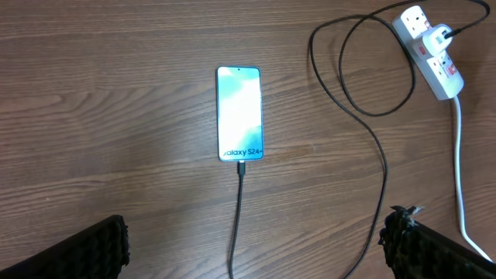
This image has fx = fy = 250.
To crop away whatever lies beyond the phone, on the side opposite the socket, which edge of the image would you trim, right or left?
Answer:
Left
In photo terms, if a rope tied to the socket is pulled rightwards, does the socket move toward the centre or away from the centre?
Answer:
Away from the centre
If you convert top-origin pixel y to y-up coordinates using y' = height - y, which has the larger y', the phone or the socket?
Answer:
The socket
